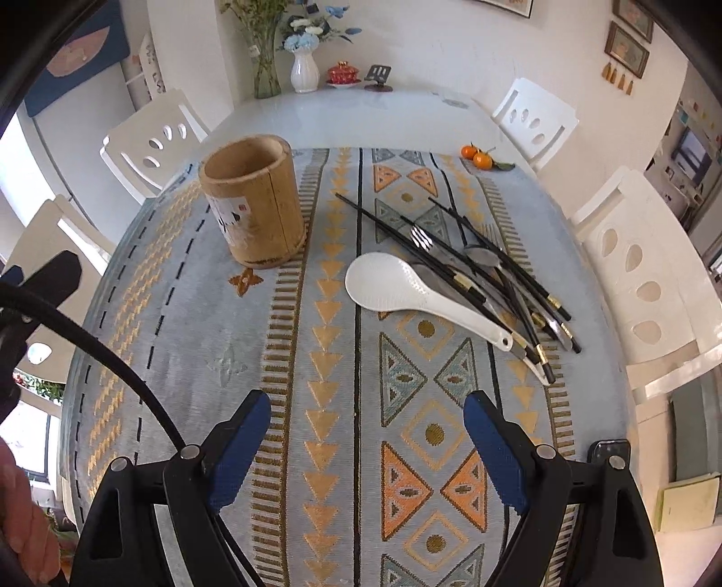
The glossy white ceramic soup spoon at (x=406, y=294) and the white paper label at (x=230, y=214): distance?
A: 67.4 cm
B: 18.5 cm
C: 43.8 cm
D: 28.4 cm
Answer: B
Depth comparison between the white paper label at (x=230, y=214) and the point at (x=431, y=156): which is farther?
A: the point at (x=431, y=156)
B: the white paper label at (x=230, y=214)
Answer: A
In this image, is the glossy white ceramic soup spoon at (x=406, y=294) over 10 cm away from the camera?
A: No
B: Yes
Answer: B
